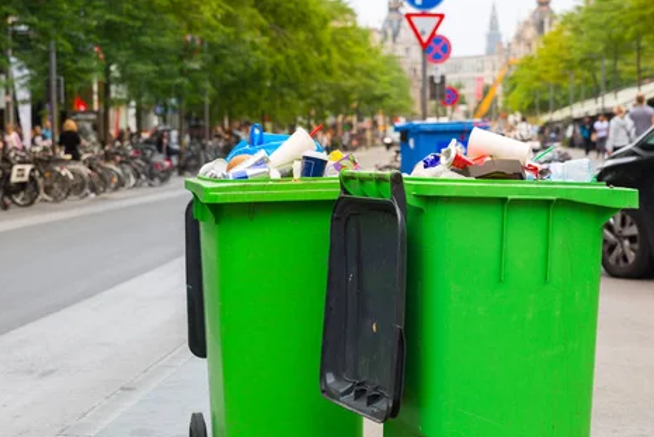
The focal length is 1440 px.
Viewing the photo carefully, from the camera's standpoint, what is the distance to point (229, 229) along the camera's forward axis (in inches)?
190

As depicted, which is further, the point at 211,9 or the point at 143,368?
the point at 211,9

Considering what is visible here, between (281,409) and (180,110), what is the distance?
41.1m

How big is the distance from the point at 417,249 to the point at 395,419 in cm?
57

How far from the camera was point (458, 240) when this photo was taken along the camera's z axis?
166 inches

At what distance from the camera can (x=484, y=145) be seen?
469 cm

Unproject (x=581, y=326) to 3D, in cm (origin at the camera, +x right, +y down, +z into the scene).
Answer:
(76, 32, 429)

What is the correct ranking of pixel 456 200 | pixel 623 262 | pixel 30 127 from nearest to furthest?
pixel 456 200, pixel 623 262, pixel 30 127

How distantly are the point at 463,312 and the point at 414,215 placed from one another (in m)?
0.33

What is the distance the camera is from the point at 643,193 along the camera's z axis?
39.8 feet

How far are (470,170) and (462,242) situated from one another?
0.27 metres

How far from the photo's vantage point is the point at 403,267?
4177 mm

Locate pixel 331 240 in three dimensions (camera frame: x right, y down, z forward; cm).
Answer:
(2, 7, 463)

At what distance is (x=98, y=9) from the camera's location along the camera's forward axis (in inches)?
1186

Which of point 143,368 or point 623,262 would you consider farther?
point 623,262

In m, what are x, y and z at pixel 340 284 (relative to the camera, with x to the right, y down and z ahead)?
(0.04, 0.21, 4.62)

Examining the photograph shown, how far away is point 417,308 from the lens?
4.33m

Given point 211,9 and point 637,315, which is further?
point 211,9

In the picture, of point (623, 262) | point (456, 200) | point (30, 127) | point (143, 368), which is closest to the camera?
point (456, 200)

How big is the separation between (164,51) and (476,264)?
112 ft

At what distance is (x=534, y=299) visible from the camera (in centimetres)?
421

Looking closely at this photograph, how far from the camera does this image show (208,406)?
6712 mm

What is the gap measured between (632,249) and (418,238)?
27.7ft
